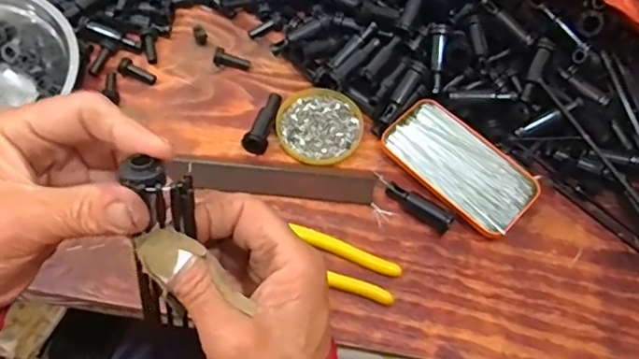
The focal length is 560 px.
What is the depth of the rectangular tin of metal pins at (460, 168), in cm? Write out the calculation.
Opposite edges: (400, 115), (521, 216)
Real size ≈ 14.9 cm
Apparent size = sqrt((521 - 400)^2 + (216 - 115)^2) = 158 px
Distance = focal length * real size / apparent size = 560 * 14.9 / 158 = 52.8 cm
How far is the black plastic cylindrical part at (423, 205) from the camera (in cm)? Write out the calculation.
Opposite edges: (388, 186), (449, 227)
Real size ≈ 6.6 cm
Apparent size = sqrt((449 - 388)^2 + (227 - 186)^2) = 73 px
Distance = focal length * real size / apparent size = 560 * 6.6 / 73 = 50.6 cm
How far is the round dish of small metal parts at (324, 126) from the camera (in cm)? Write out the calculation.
Opposite edges: (275, 126), (363, 126)
Real size ≈ 8.7 cm
Apparent size = 363 - 275 = 88 px
Distance = focal length * real size / apparent size = 560 * 8.7 / 88 = 55.4 cm
